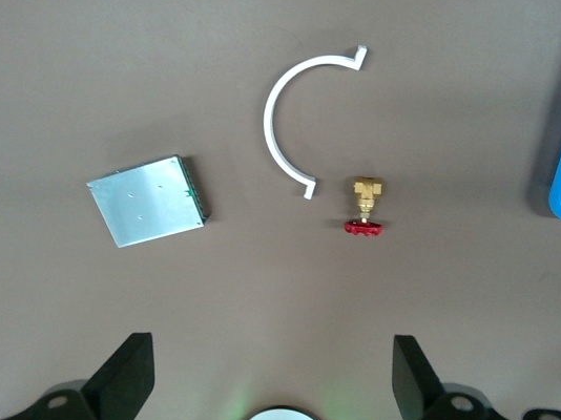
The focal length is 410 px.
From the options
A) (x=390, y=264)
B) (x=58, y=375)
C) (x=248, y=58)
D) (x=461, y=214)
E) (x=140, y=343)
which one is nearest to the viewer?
(x=140, y=343)

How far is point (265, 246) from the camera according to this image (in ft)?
1.939

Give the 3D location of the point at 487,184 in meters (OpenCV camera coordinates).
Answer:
(0.276, -0.034, 0.527)

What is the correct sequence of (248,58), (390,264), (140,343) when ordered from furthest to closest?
1. (390,264)
2. (248,58)
3. (140,343)

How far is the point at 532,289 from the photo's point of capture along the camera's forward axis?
574 mm

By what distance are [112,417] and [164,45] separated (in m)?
0.476

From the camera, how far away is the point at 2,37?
20.60 inches

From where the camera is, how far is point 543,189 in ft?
1.712

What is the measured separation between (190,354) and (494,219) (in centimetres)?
50.9

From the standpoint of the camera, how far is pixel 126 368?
13.1 centimetres

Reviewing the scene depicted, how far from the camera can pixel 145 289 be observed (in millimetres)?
636

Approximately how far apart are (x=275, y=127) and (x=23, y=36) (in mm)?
337

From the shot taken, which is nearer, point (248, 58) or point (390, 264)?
point (248, 58)

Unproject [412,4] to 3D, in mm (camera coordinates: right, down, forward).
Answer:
(154, -240, 462)

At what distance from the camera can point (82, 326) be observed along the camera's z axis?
2.210ft

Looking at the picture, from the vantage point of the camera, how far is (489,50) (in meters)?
0.470

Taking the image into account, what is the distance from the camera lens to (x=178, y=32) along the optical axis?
49.9 cm

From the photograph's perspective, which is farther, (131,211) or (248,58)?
(131,211)

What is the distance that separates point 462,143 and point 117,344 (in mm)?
613

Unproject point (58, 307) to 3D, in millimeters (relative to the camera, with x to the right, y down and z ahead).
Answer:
(-354, 155, 665)

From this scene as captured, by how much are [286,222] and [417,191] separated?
0.604 ft

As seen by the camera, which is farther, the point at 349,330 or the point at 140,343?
the point at 349,330

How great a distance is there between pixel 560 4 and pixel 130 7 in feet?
1.658
